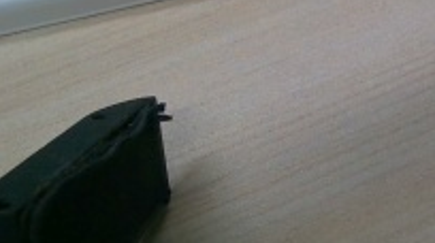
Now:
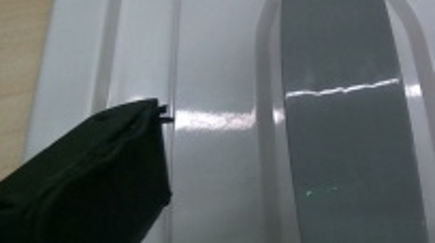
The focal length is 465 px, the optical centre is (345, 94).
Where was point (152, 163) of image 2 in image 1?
on the gripper
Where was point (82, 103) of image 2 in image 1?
out of view
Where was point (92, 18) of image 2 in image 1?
out of view
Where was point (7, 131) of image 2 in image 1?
out of view
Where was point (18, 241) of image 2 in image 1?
on the gripper
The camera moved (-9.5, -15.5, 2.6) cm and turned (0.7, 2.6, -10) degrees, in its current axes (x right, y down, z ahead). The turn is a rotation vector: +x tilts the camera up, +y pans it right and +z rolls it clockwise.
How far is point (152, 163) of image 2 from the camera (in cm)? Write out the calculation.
Match in image 1: it moves with the camera, so can't triangulate
Depth by eye ≈ 8.0 cm
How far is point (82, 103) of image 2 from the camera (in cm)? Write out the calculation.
Match in image 1: out of view, so can't triangulate
Depth by eye ≈ 13.0 cm
